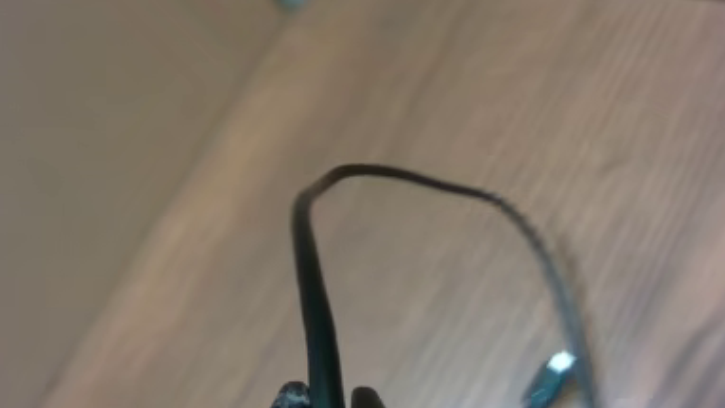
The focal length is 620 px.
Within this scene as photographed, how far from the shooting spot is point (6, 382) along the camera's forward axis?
451 millimetres

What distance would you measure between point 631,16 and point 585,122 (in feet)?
0.250

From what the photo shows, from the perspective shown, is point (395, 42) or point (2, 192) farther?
point (395, 42)

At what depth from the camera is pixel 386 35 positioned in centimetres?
47.7

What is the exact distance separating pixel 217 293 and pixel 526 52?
0.278 meters

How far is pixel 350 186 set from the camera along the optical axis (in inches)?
17.19

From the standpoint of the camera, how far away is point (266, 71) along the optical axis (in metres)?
0.530

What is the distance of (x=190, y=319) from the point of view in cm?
46.1

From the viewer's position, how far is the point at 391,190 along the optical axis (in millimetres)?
417

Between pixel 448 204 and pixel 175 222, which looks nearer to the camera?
pixel 448 204

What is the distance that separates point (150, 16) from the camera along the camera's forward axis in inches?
17.60

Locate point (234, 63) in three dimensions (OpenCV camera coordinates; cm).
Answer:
(-10.8, -11.8, 51.4)

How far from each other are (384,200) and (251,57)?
0.197m

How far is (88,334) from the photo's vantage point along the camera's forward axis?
1.600ft

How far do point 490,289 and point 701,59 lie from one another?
0.175m

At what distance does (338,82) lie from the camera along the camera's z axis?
482 millimetres

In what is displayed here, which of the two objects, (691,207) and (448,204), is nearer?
(691,207)

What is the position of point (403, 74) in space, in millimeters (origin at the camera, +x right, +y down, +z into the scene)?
(30, -95, 454)

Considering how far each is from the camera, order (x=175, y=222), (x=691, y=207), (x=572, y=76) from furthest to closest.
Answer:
(x=175, y=222) → (x=572, y=76) → (x=691, y=207)

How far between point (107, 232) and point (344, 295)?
0.202 metres

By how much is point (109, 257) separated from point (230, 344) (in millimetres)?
130

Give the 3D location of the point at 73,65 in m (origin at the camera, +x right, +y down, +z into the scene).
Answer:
(-0.200, -0.096, 0.416)

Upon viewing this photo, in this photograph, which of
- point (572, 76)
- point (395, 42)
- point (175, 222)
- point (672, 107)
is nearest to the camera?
point (672, 107)
